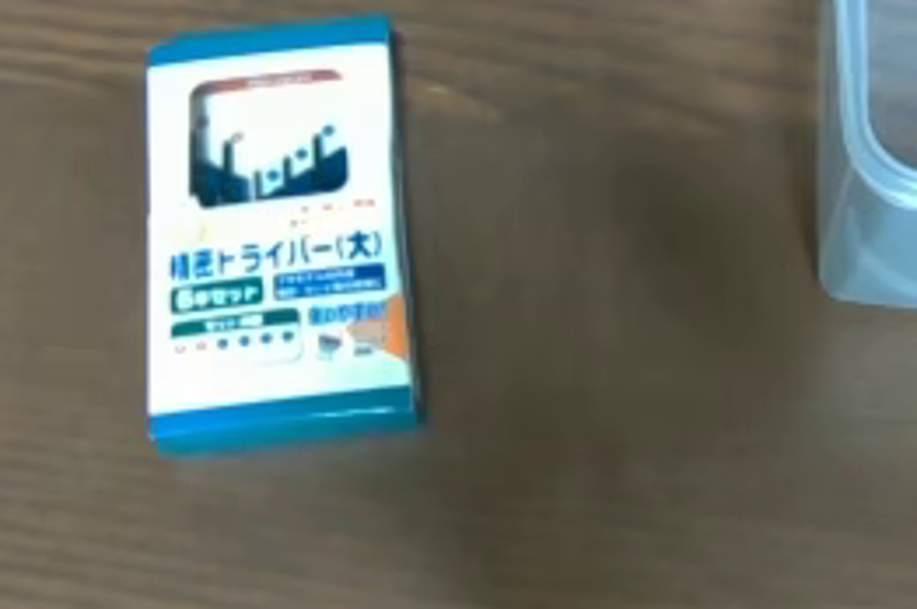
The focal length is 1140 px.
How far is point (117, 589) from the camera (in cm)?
33.0
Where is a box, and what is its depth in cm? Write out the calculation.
Pixel: (281, 348)
Opposite edges: (149, 245), (404, 225)
Apparent span = √((404 - 149)² + (245 - 225)²) = 256 px
Actual span ≈ 7.7 cm
Distance from the camera = focal length × actual span / apparent span = 1140 × 7.7 / 256 = 34.3 cm
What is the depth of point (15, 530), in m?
0.334
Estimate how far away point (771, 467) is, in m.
0.345
